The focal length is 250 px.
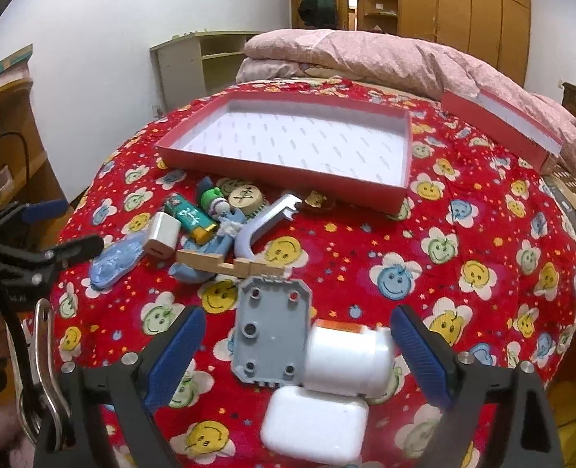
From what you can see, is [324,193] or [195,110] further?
[195,110]

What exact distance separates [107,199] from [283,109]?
0.28 meters

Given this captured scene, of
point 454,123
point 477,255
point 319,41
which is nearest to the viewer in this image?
point 477,255

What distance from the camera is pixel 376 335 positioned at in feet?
0.36

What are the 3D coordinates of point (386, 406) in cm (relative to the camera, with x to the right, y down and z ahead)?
(5.7, 10.1, 11.1)

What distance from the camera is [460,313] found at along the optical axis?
0.13 m

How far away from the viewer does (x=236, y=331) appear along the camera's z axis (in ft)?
0.46

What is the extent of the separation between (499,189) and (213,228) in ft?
0.95

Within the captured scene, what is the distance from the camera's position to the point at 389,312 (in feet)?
0.50

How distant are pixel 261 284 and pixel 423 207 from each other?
0.541ft

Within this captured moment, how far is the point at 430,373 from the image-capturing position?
66 mm

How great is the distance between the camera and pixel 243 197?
0.716 ft

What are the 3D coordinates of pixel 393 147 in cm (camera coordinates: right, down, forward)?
(12.8, -10.7, 27.2)

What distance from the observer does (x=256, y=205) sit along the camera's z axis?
21.6 cm

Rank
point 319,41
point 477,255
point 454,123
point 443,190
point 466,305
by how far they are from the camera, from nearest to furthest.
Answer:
point 466,305 < point 477,255 < point 443,190 < point 454,123 < point 319,41

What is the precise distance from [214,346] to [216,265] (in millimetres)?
54

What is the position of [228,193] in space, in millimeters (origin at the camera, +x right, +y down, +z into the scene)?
(-59, -41, 240)

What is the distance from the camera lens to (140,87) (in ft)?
3.75

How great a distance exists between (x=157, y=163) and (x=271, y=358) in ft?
0.94

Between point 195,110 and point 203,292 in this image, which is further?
point 195,110

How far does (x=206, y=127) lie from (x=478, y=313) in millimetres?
393

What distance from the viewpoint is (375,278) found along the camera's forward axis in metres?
0.17

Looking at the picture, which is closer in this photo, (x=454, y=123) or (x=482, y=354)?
(x=482, y=354)
